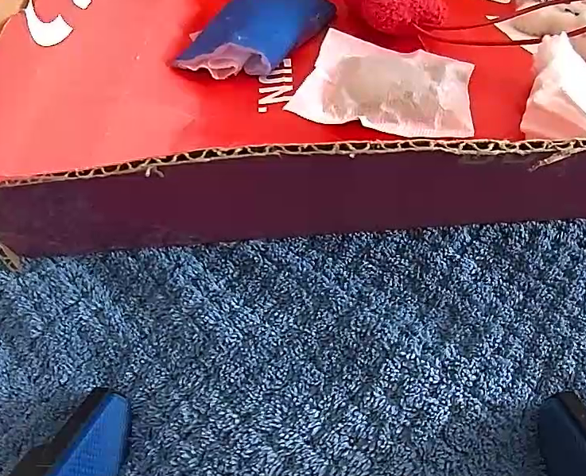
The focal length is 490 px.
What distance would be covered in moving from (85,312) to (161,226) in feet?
0.10

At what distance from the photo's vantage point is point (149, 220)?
11.6 centimetres

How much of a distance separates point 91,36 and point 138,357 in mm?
127

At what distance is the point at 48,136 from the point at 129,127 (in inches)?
1.09

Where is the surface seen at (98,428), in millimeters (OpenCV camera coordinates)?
(-40, 38, 89)

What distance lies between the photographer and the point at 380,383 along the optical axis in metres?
0.10

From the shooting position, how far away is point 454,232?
0.426 feet

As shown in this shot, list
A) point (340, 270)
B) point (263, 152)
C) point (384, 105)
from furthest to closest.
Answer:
point (384, 105) → point (340, 270) → point (263, 152)

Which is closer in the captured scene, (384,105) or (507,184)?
(507,184)

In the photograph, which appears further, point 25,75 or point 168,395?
point 25,75

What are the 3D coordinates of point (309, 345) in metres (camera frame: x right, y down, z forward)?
(0.004, 0.025, 0.111)

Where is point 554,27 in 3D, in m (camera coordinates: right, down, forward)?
(0.119, -0.100, 0.189)

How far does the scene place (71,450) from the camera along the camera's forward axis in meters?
0.08

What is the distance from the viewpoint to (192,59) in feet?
0.57

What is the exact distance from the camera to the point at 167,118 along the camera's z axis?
0.16m

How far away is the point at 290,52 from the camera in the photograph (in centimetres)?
18.7

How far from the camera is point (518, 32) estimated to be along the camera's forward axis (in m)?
0.20

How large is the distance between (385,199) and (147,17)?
5.71 inches

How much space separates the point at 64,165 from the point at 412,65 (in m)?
0.12

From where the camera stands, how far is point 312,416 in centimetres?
10.1

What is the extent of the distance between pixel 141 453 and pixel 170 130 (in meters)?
0.10

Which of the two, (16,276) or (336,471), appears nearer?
(336,471)

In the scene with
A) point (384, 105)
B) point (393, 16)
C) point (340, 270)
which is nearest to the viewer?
point (340, 270)
